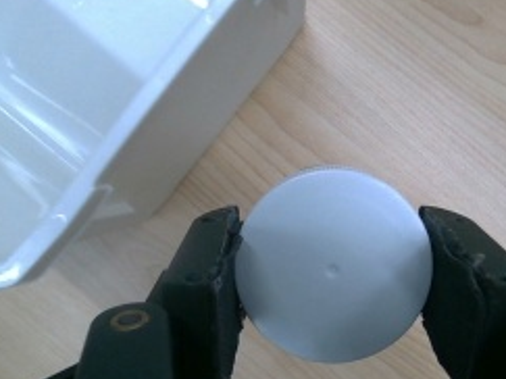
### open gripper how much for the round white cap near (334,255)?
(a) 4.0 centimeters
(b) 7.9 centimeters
(a) 4.0 centimeters

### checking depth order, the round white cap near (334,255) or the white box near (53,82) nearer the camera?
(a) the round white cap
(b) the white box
(a) the round white cap

